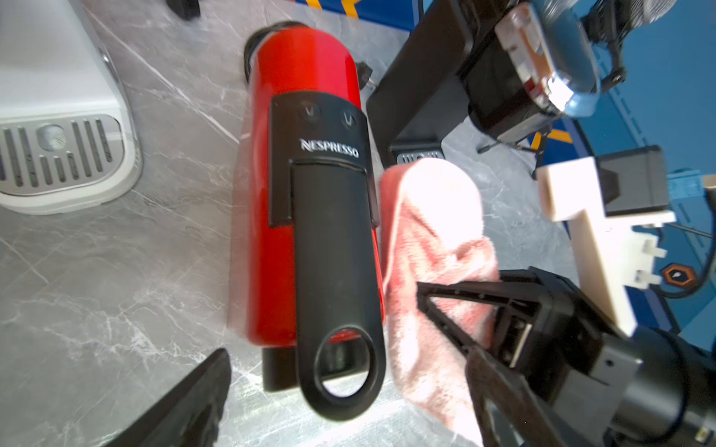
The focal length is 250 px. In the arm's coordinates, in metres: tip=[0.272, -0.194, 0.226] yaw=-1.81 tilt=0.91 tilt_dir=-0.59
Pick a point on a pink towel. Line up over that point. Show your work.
Pink towel: pixel (436, 246)
Going straight down, the gripper lands at: (273, 335)
Offset right in the picture ≈ 0.071 m
Offset up in the picture ≈ 0.055 m
Picture right, in the arm's axes = (cos(yaw), sin(yaw)) = (cos(-1.81), sin(-1.81)) = (-0.237, -0.972)
Picture up, in the arm's axes = (-sin(yaw), cos(yaw)) = (0.972, -0.237)
Move = offset right × picture right + offset up × picture up = 0.071 × (-0.237, -0.972) + 0.055 × (0.972, -0.237) = (0.037, -0.082) m
Target = tip + move = (0.272, -0.194) + (0.037, -0.082) = (0.309, -0.276) m
Length of the move = √(0.037² + (-0.082)²) = 0.090 m
Lined up already (within 0.02 m)? 0.090 ≥ 0.02, so no
